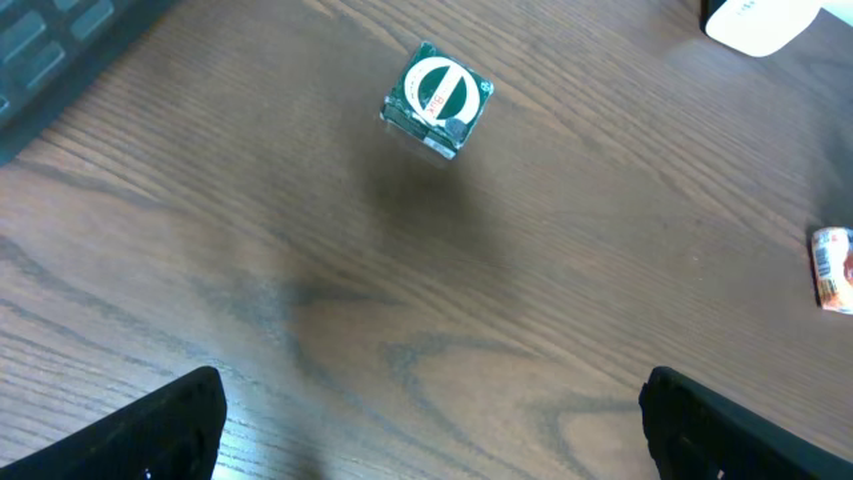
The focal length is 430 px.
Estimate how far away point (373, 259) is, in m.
0.29
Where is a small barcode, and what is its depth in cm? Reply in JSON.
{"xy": [821, 260], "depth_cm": 40.8}
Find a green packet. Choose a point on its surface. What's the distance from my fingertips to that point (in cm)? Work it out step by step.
Where the fingertips would meet: at (425, 394), depth: about 9.5 cm
Green packet: at (436, 99), depth: about 30.5 cm
Forward = object depth - fingertip depth = 30.5 - 9.5 = 21.0 cm
Right of the fingertips: about 0.6 cm
Down from the fingertips: about -13.4 cm
Straight-line distance = sqrt(forward^2 + right^2 + down^2) = sqrt(21.0^2 + 0.6^2 + (-13.4)^2) = 24.9 cm
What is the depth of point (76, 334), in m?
0.23
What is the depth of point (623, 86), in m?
0.40
